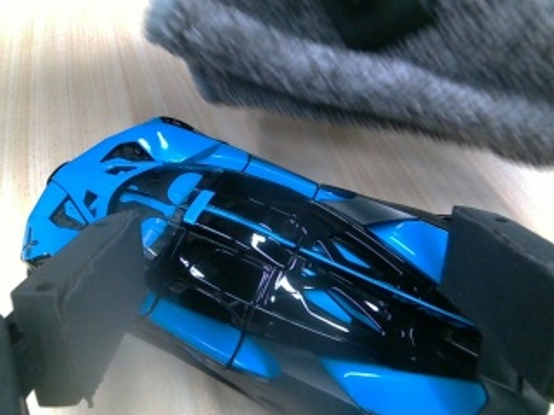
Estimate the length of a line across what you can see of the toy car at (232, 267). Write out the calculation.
Real span ≈ 11.6 cm
Opposite edges: (40, 198), (476, 355)
Span in pixels = √((476 − 40)² + (355 − 198)²) = 463 px
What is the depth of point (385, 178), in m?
0.151
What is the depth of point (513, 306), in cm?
6.7
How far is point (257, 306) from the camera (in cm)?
8.2
